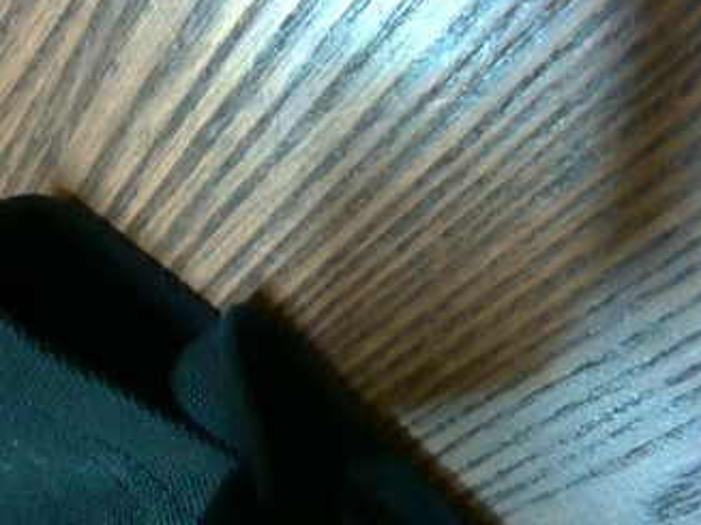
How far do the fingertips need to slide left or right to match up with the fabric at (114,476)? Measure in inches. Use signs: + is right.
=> -1.0
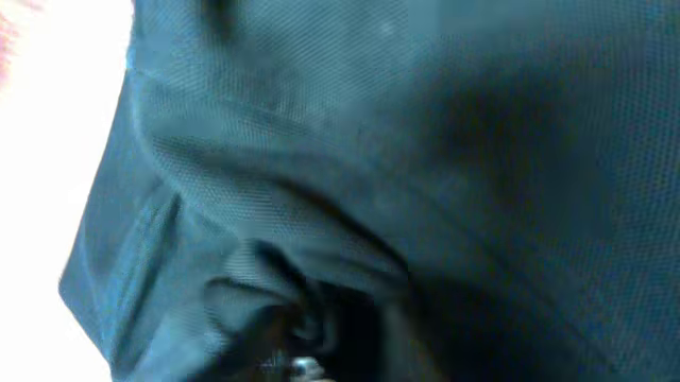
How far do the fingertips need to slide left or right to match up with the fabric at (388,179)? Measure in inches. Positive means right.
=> +0.5
